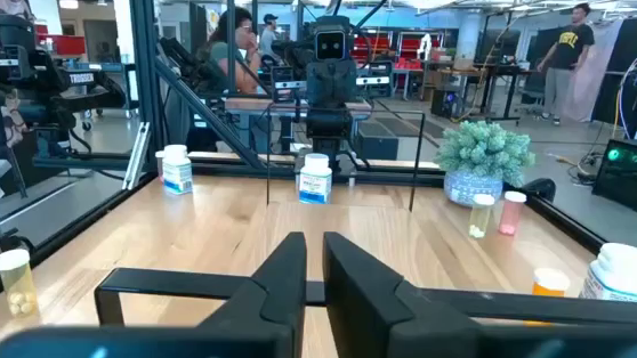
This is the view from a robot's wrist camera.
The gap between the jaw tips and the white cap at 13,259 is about 0.358 metres.
